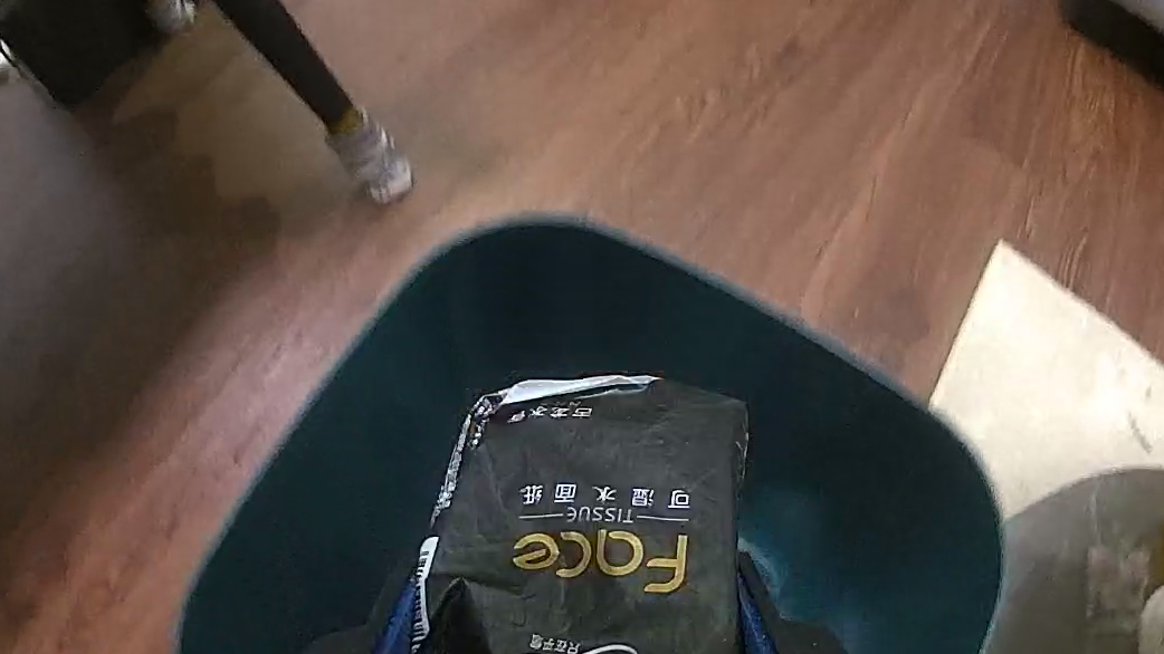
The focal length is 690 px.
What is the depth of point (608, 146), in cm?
60.2
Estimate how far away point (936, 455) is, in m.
0.203
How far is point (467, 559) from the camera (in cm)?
11.3
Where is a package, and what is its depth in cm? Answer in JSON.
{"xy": [576, 643], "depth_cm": 10.1}
